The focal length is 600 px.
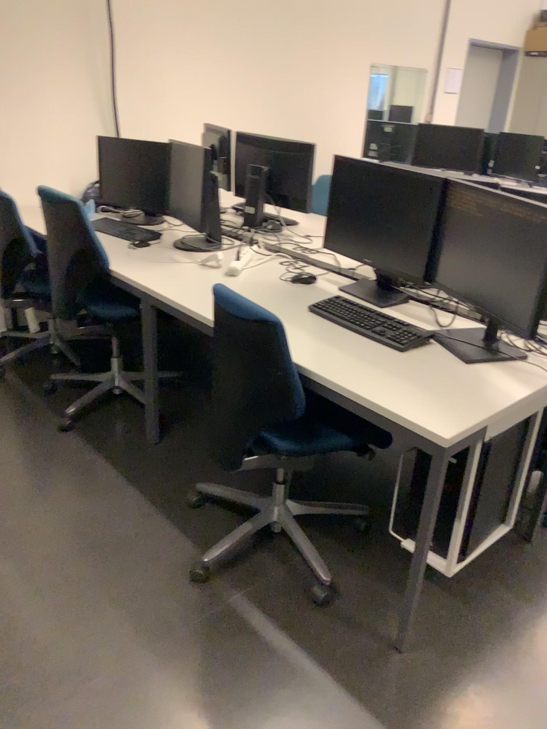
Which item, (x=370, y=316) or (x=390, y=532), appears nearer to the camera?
(x=390, y=532)

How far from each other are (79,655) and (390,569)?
1.00m

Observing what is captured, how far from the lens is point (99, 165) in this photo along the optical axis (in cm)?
364

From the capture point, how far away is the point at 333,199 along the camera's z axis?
241 cm

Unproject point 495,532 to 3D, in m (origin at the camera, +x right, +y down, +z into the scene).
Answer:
(0.70, 0.55, 1.90)

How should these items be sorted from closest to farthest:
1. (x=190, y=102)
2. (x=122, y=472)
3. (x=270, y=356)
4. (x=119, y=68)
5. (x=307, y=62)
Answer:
1. (x=270, y=356)
2. (x=122, y=472)
3. (x=119, y=68)
4. (x=190, y=102)
5. (x=307, y=62)

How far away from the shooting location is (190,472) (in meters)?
2.49

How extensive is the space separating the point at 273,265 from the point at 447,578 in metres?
1.48

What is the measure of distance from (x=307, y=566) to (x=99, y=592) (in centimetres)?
65

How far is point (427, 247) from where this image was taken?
6.90 feet

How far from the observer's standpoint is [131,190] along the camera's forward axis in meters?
3.44

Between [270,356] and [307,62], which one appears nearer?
[270,356]

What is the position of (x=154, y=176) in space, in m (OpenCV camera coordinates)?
(-0.65, -0.98, 3.30)

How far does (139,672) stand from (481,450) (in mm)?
1142

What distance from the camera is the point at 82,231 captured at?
2623 millimetres

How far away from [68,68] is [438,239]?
2532 mm

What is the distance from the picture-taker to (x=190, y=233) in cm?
317

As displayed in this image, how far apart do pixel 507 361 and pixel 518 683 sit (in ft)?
2.99

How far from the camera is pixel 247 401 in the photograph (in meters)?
1.74

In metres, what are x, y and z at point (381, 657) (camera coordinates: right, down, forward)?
(0.31, 0.86, 1.72)

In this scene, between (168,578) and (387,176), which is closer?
(168,578)

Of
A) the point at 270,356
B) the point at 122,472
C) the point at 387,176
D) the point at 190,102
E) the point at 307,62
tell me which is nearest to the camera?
the point at 270,356

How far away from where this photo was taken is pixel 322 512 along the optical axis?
7.07 ft
